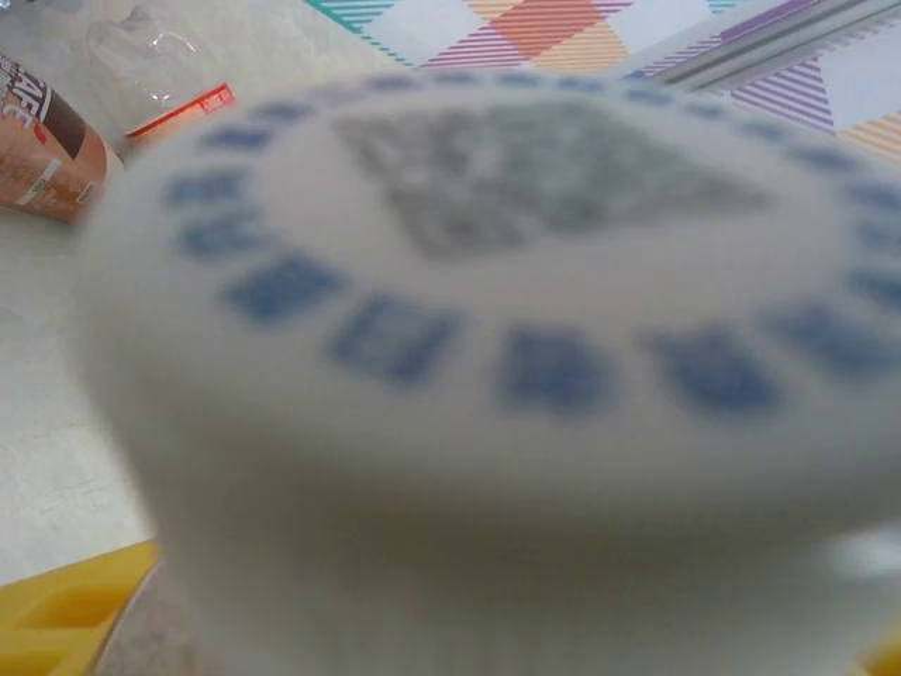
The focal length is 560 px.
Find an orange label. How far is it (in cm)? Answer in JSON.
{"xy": [220, 97], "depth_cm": 28.8}
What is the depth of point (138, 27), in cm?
31.9
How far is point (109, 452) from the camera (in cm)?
26.4
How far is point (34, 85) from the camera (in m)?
0.22
